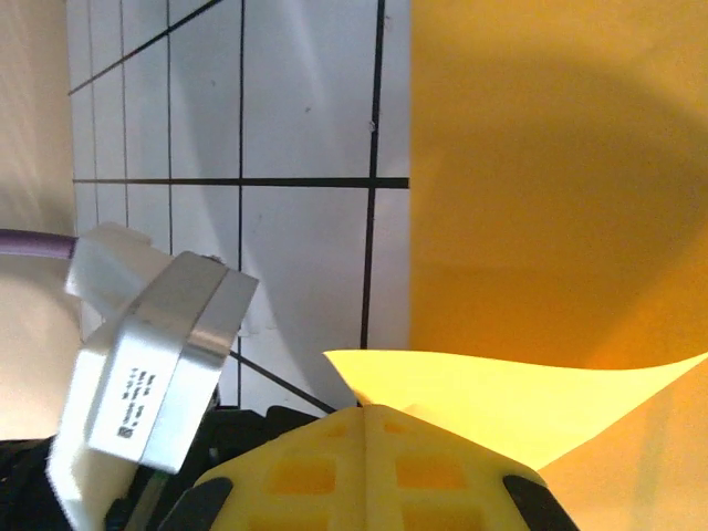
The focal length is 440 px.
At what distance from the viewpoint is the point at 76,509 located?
4.33 inches

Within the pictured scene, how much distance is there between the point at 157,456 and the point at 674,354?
123mm

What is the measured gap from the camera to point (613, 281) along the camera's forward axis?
0.356 ft

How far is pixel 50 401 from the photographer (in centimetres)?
60.6

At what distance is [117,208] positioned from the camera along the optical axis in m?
0.40

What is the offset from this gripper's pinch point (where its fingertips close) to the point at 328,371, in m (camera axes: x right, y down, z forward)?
(-0.013, 0.010, 0.101)

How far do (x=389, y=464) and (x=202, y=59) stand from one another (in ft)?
0.87

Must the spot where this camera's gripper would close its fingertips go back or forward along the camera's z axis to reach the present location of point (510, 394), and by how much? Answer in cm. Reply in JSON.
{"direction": "forward", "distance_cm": 3.3}

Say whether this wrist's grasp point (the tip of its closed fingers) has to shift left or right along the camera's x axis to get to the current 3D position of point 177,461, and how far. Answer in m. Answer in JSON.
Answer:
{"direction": "left", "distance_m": 0.044}

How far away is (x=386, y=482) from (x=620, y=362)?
3.09 inches

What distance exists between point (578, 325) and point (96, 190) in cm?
47.9

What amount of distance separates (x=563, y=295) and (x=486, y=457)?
6.6 cm

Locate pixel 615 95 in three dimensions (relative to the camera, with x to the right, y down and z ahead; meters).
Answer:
(0.064, -0.042, 0.105)

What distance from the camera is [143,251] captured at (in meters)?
0.12

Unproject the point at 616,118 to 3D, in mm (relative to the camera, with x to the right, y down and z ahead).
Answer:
(64, -37, 105)

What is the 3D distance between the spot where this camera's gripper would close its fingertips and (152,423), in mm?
48

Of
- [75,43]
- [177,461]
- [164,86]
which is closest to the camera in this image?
[177,461]

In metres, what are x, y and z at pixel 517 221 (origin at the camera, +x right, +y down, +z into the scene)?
(0.047, -0.014, 0.126)

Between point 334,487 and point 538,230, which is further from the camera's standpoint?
point 538,230

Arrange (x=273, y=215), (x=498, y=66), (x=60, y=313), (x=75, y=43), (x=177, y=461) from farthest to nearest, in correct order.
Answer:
(x=60, y=313) → (x=75, y=43) → (x=273, y=215) → (x=498, y=66) → (x=177, y=461)

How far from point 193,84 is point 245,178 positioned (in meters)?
0.09

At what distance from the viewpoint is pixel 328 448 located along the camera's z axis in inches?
2.83

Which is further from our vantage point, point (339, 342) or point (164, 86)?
point (164, 86)

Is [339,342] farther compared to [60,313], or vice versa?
[60,313]

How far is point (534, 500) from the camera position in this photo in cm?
5.7

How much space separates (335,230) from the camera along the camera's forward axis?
0.602 ft

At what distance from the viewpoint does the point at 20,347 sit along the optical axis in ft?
1.88
